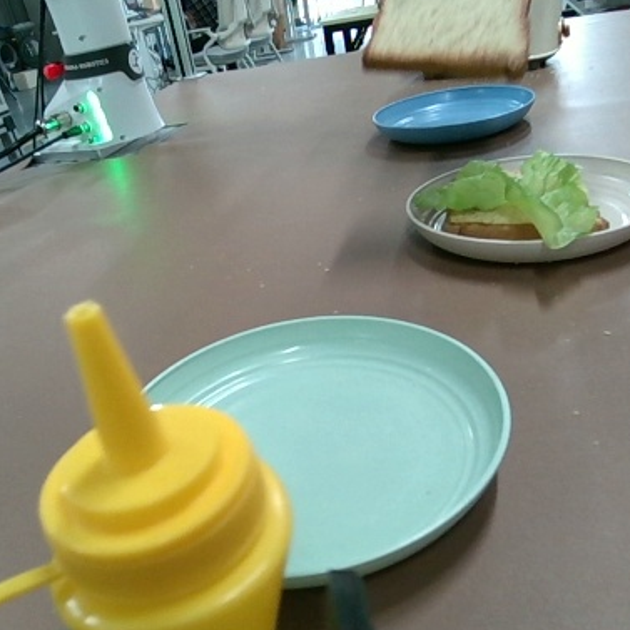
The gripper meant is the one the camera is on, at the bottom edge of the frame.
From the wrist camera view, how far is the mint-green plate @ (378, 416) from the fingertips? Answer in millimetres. About 191 mm
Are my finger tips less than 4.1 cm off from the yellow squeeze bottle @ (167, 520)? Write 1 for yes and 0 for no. 0
